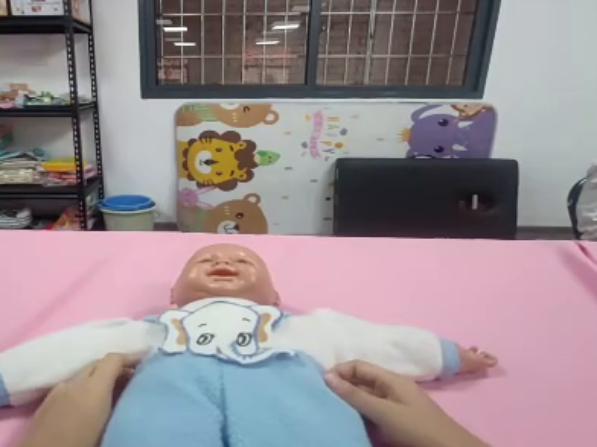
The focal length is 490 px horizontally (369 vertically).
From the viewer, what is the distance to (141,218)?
7.695 feet

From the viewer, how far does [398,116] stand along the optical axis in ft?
8.320

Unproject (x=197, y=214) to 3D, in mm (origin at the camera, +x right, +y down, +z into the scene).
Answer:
(-509, -53, 2410)

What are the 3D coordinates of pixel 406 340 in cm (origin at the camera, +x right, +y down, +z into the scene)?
(9.5, 14.3, 51.3)

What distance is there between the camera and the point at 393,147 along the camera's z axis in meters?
2.615

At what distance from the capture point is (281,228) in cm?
260.9

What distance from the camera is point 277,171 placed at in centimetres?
242.8

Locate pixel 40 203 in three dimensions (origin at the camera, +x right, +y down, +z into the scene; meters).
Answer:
(-1.249, -0.117, 2.172)

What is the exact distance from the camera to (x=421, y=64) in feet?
8.970

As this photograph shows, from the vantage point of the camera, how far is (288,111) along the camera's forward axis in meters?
2.341

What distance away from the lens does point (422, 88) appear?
270.9 cm

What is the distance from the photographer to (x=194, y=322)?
0.437 metres

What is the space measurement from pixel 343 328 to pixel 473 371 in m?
0.141
